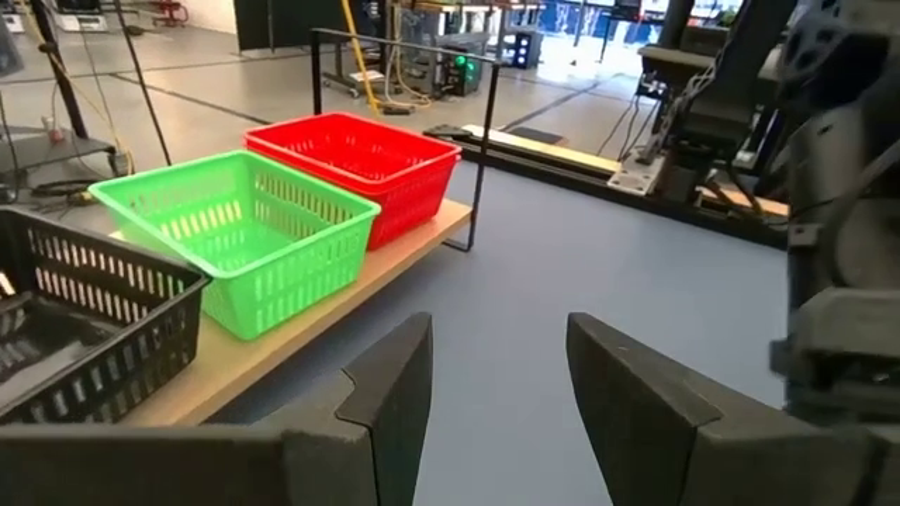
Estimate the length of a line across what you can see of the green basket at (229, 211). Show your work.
True size ≈ 17.0 cm
Edges: (99, 183), (344, 286)
Size in the image = √((344 - 99)² + (286 - 183)²) = 266 px
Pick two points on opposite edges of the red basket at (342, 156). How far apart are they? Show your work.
True size ≈ 16.2 cm
Edges: (251, 150), (438, 205)
Size in the image = √((438 - 251)² + (205 - 150)²) = 195 px
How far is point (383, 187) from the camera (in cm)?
32.2
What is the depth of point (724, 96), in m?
0.510
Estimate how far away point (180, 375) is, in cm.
23.9
